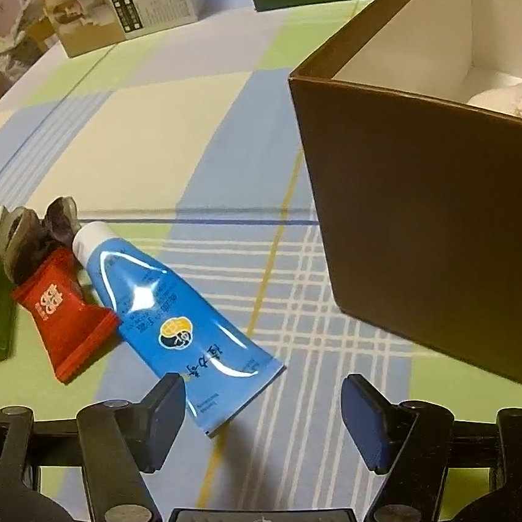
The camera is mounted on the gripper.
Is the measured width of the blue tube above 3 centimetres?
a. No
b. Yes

b

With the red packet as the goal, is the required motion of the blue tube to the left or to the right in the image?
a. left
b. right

a

